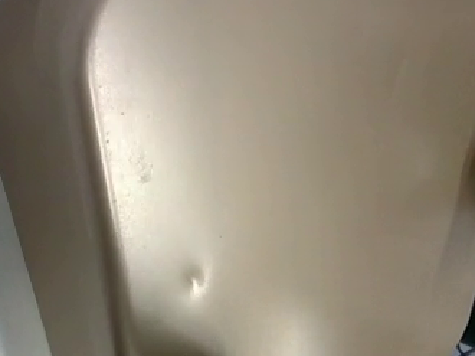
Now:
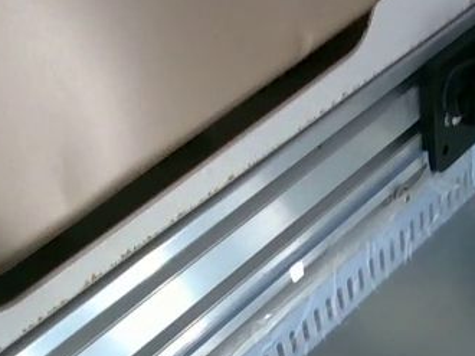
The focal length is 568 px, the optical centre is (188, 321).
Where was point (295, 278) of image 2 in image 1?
out of view
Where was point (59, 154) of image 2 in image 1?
out of view
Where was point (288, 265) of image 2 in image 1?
out of view
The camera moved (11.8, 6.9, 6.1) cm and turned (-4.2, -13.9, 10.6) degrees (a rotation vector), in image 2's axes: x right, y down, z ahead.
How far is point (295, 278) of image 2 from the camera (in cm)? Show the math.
Same point in image 1: out of view, so can't triangulate
Depth by eye ≈ 31.5 cm
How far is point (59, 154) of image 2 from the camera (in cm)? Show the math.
Same point in image 1: out of view, so can't triangulate
Depth by eye ≈ 13.0 cm
